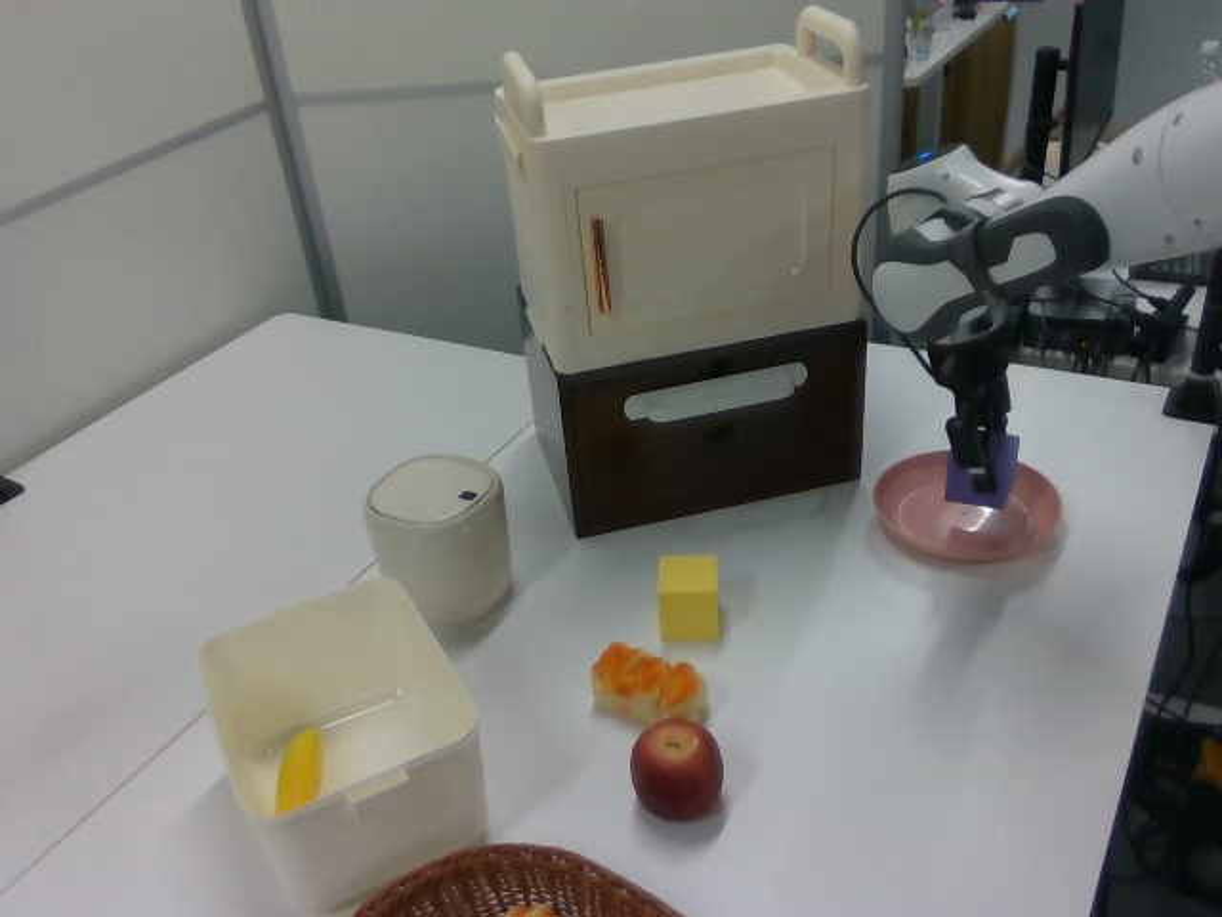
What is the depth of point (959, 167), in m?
1.055
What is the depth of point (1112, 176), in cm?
81.8
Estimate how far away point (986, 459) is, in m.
1.177
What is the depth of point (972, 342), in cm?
114.8
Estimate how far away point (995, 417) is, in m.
1.246
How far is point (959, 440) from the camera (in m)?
1.167
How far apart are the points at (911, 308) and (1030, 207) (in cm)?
15.3
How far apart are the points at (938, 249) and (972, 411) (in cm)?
26.5
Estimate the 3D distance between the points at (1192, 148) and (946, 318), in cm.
26.3
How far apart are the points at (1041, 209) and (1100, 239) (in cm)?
4.8
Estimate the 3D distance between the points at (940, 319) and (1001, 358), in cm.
19.6
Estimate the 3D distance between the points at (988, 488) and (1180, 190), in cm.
48.3
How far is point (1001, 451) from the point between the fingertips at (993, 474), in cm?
3.2
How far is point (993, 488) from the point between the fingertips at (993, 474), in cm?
3.6
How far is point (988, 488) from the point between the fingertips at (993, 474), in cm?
4.3
